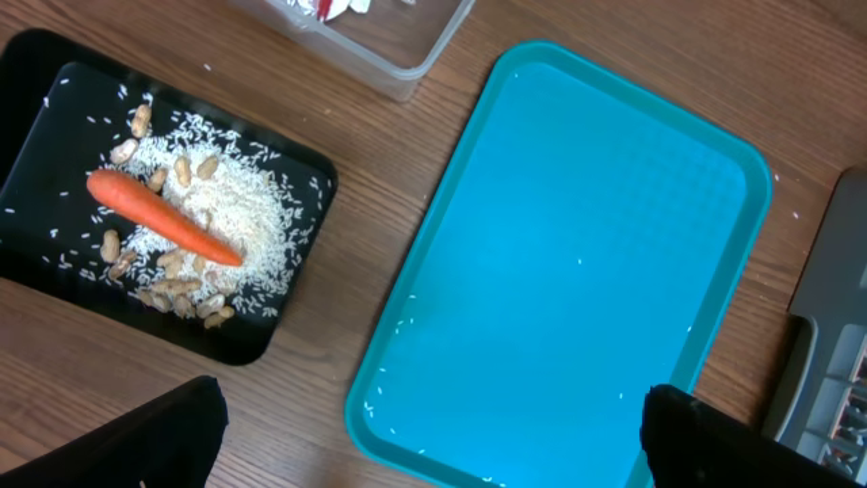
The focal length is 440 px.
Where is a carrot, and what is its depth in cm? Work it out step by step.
Position in the image: (161, 216)
Edges: (91, 174), (238, 265)
Apparent size = sqrt((238 - 91)^2 + (265 - 174)^2) = 173 px
Actual size: about 13.2 cm
Distance = focal length * actual size / apparent size = 440 * 13.2 / 173 = 33.6 cm
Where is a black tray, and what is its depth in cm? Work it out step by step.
Position in the image: (39, 94)
Edges: (87, 308), (183, 92)
Apparent size = sqrt((183 - 87)^2 + (308 - 92)^2) = 236 px
Actual size: about 19.3 cm
Distance = focal length * actual size / apparent size = 440 * 19.3 / 236 = 36.0 cm
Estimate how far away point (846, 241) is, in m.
0.424
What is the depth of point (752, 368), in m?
0.448
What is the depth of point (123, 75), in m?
0.369
